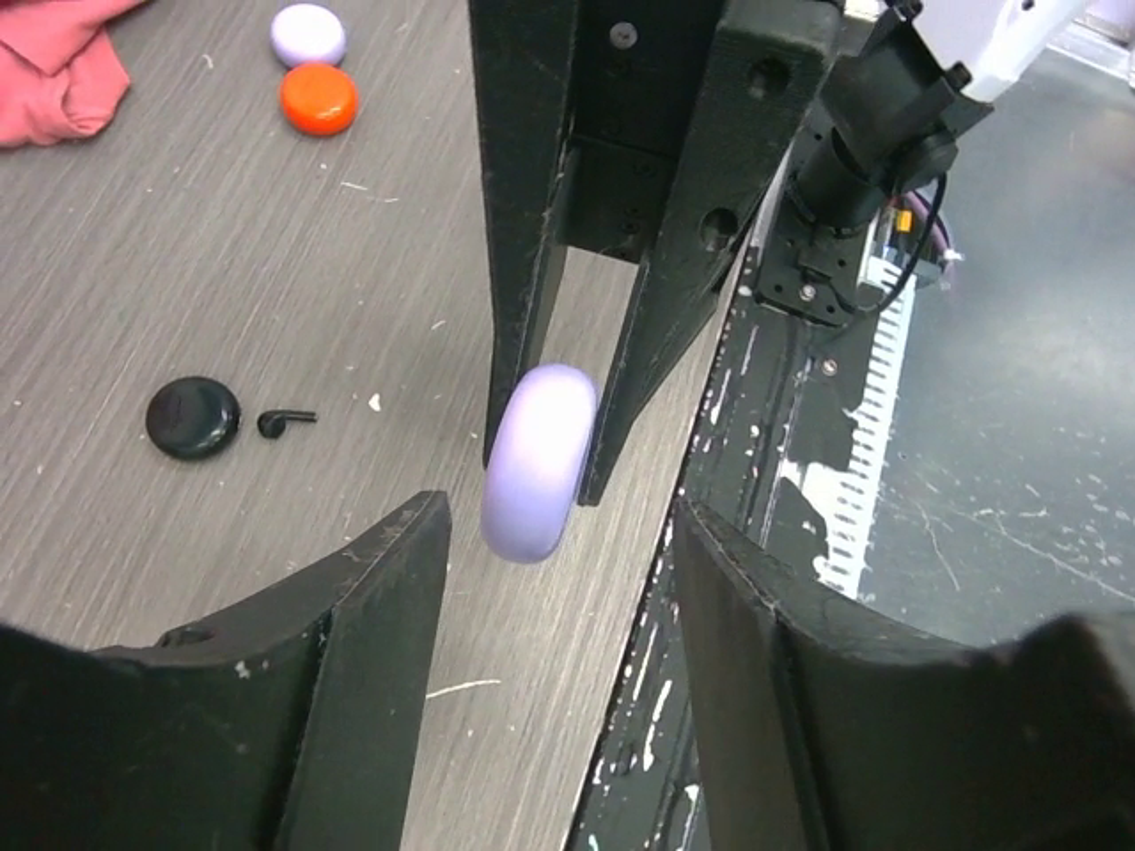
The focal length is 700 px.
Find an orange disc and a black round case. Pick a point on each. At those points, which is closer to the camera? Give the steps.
Orange disc: at (321, 100), depth ≈ 45.3 cm
Black round case: at (192, 417), depth ≈ 38.2 cm
Compare the depths: 38.2 < 45.3
Answer: black round case
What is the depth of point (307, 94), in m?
0.452
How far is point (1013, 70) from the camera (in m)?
0.358
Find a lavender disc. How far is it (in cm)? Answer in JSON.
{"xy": [307, 31], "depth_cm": 46.5}
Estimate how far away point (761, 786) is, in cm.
8.0
